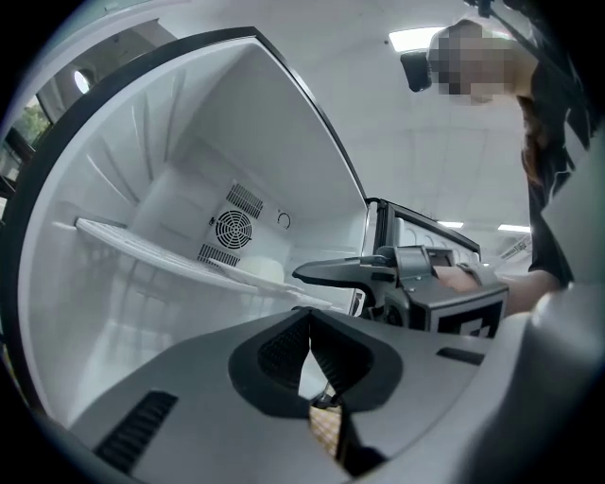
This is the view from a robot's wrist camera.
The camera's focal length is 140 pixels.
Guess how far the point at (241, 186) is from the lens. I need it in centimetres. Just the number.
29.6

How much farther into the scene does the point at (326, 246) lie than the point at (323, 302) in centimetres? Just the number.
7.1

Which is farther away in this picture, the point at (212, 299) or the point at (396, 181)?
point at (396, 181)

